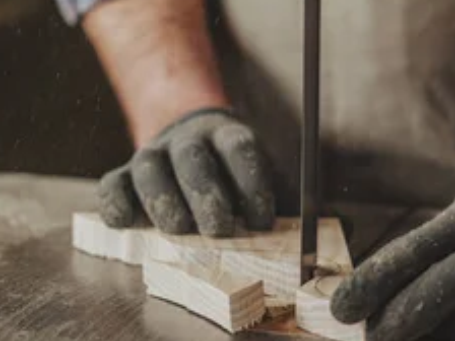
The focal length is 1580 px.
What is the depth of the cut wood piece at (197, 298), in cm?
126.8
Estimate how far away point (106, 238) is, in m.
1.44
